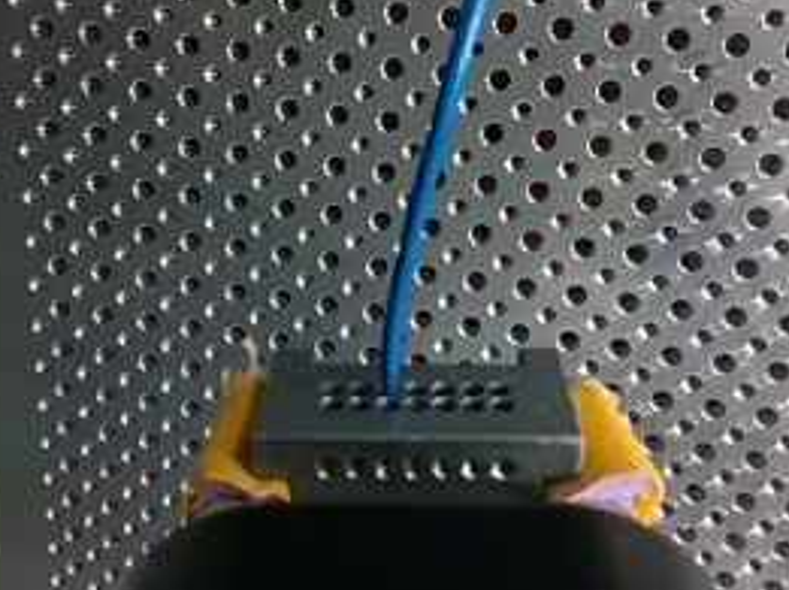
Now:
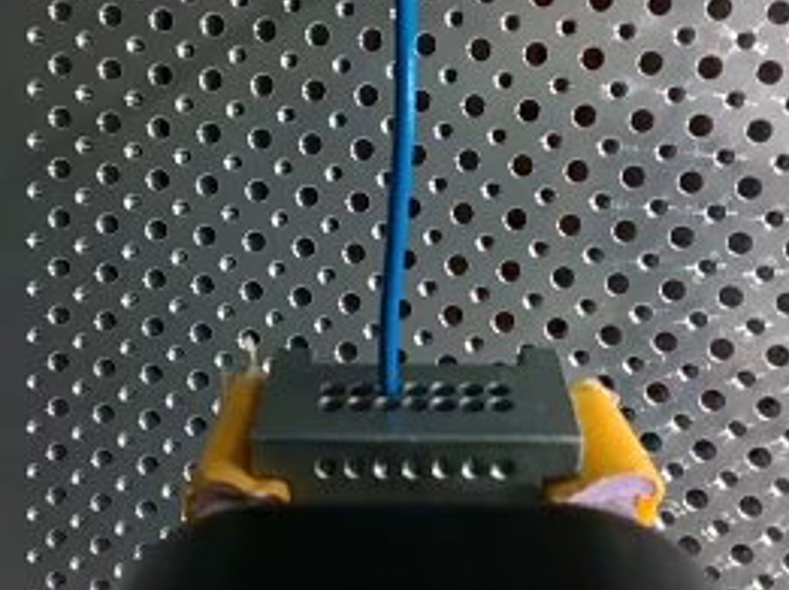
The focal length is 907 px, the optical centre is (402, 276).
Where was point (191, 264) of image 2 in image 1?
[179, 175]
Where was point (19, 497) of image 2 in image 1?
[30, 390]
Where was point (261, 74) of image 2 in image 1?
out of view
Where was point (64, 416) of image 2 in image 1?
[67, 317]
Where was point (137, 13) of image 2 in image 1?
out of view
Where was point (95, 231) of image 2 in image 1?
[84, 142]
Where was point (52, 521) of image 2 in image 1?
[62, 413]
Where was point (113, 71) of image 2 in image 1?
out of view
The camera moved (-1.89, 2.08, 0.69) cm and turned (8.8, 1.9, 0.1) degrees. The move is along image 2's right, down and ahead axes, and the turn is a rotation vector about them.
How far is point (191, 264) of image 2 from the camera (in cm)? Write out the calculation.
Same point in image 1: (179, 175)
Lens distortion: small
Corrected for the turn = (179, 175) rotated by (-8.8, -1.9, -0.1) degrees = (148, 315)
Disparity in y = 315 − 264 = 51 px
Pixels from centre = 315 − 276 = 39 px
Depth = (focal length × move down − pixels from centre × move ahead) ÷ disparity = (907 × 2.08 − 39 × 0.69) ÷ 51 = (1886.56 − 26.91) ÷ 51 = 1859.65 ÷ 51 = 36.5 cm
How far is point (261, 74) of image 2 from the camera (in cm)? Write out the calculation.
Same point in image 1: out of view, so can't triangulate
Estimated depth ≈ 34.1 cm
